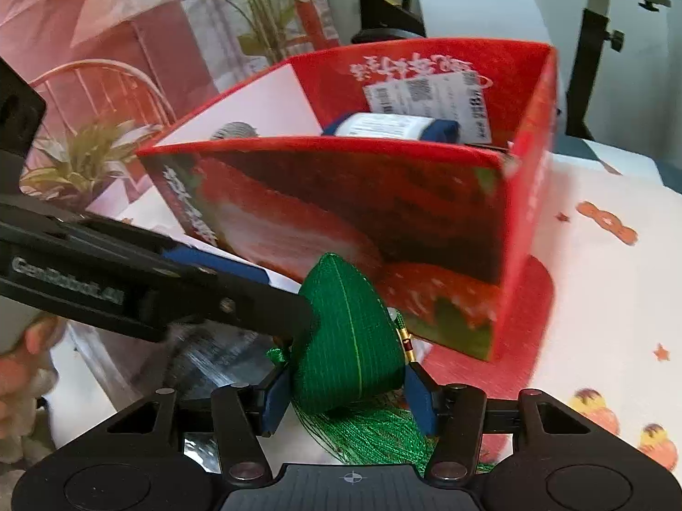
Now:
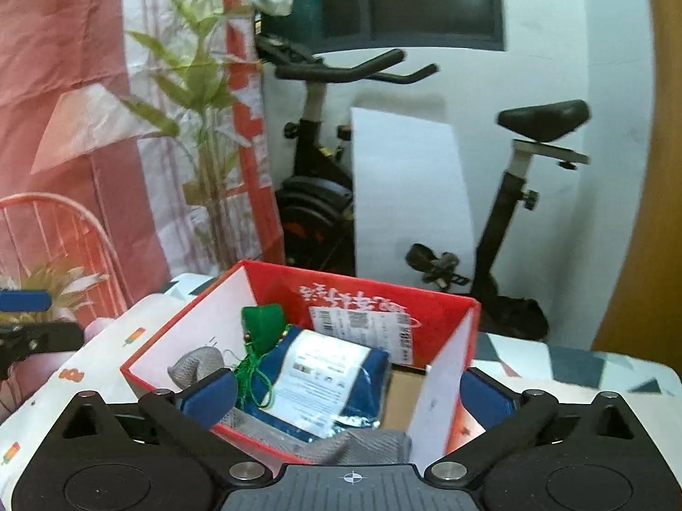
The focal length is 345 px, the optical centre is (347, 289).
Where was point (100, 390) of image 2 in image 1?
[145, 226]
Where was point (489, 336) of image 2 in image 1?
[583, 141]
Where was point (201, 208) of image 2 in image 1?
[261, 58]
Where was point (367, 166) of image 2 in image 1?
[437, 8]
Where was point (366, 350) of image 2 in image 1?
[429, 119]
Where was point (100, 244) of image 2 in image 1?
[151, 97]
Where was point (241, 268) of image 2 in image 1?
[287, 65]
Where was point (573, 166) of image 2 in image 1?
[655, 9]
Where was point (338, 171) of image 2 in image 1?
[408, 18]
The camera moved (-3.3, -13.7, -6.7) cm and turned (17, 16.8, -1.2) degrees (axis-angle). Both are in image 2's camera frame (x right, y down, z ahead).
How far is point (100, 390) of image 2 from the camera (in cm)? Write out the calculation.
Match in image 1: (145, 226)
Lens distortion: too large to triangulate
Depth ≈ 40.6 cm
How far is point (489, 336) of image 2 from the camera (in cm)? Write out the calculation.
Match in image 1: (583, 141)
Lens distortion: too large to triangulate
Depth ≈ 49.1 cm
